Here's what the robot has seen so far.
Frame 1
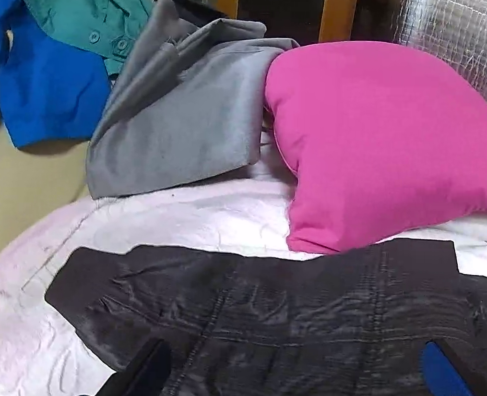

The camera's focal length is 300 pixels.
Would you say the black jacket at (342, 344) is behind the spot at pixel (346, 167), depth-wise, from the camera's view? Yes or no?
No.

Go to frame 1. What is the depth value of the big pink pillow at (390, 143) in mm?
316 mm.

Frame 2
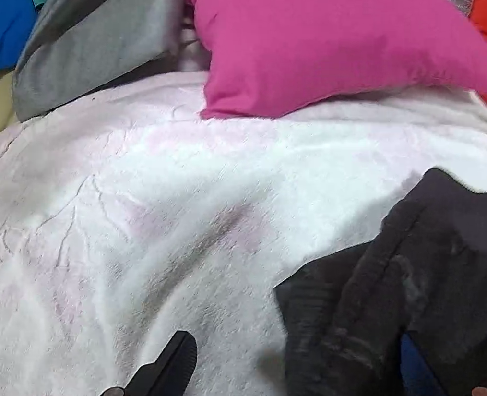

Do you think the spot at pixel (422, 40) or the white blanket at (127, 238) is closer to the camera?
The white blanket at (127, 238).

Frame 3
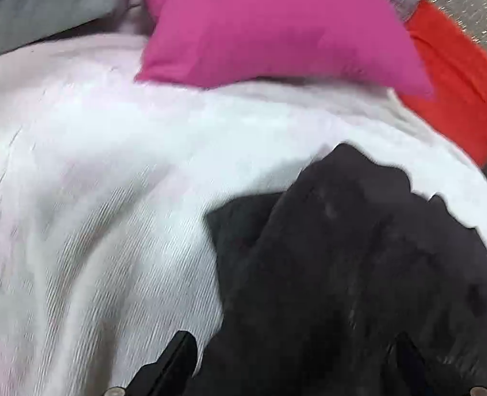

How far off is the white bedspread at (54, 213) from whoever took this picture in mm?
177 mm.

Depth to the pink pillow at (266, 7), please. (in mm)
290 mm.

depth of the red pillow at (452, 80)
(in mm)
611 mm.

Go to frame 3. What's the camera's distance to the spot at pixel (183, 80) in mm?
304 mm.

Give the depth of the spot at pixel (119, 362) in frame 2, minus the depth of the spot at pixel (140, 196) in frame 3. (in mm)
-71 mm.

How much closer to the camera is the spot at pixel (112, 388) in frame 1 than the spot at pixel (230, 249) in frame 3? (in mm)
117 mm.

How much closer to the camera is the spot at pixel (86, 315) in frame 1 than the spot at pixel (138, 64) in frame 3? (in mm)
73 mm.

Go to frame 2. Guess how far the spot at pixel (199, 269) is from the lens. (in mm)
178 mm.

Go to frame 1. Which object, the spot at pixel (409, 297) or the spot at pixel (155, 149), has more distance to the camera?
The spot at pixel (155, 149).

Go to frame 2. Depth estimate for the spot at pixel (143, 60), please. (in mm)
344 mm.

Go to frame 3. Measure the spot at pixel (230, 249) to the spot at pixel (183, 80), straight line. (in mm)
210 mm.

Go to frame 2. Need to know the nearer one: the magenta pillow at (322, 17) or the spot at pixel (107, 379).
The spot at pixel (107, 379).

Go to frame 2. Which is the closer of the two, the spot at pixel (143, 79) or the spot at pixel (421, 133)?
The spot at pixel (421, 133).

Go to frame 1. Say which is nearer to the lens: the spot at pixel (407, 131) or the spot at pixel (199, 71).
The spot at pixel (407, 131).

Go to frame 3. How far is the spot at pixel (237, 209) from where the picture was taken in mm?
211 mm.

